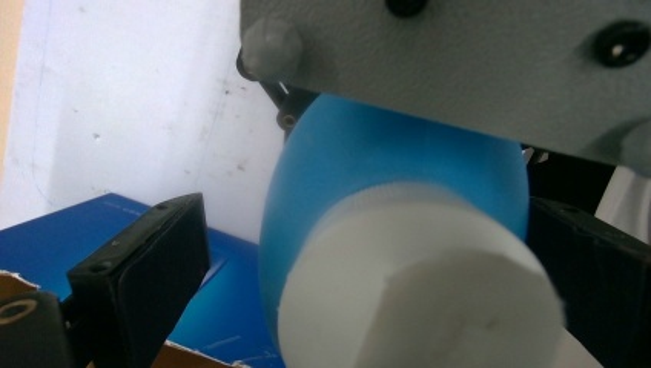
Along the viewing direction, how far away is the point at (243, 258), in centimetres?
about 33.0 centimetres
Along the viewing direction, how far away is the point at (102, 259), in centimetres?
about 7.7 centimetres
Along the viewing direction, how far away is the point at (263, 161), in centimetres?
about 34.4 centimetres
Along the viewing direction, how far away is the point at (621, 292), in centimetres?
about 7.5 centimetres
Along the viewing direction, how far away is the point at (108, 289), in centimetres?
about 7.1 centimetres
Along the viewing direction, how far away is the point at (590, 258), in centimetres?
about 8.3 centimetres
